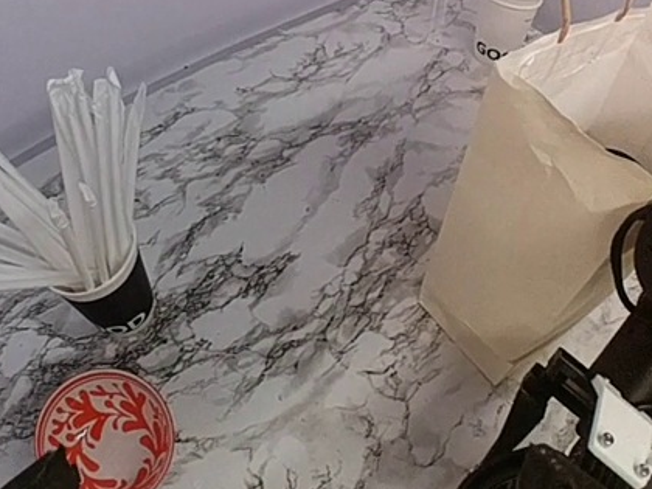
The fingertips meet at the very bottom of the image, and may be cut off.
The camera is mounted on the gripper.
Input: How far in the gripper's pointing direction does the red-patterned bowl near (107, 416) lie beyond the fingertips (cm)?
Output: 23.0 cm
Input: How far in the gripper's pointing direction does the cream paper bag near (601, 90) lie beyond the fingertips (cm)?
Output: 34.1 cm
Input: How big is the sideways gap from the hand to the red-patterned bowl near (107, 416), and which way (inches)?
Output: left: 6.2 in
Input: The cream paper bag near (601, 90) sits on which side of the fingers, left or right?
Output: right
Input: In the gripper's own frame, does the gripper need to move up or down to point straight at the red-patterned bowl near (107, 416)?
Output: down
